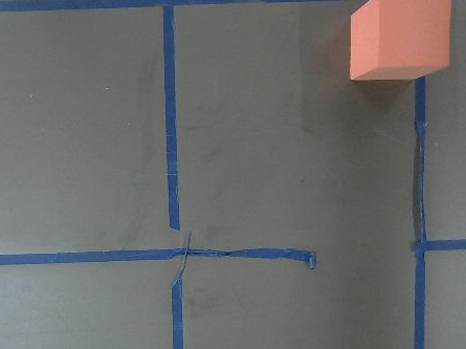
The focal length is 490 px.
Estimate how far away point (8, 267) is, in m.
0.47
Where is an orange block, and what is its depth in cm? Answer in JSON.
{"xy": [399, 27], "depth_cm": 40.1}
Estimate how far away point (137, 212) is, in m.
0.47
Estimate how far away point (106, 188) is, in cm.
46.7
